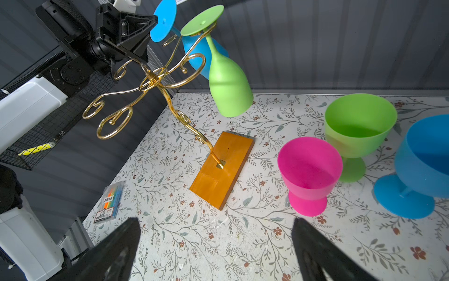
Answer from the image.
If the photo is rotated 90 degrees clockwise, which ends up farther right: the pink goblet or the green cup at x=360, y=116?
The green cup.
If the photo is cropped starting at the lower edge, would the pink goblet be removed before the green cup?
Yes.
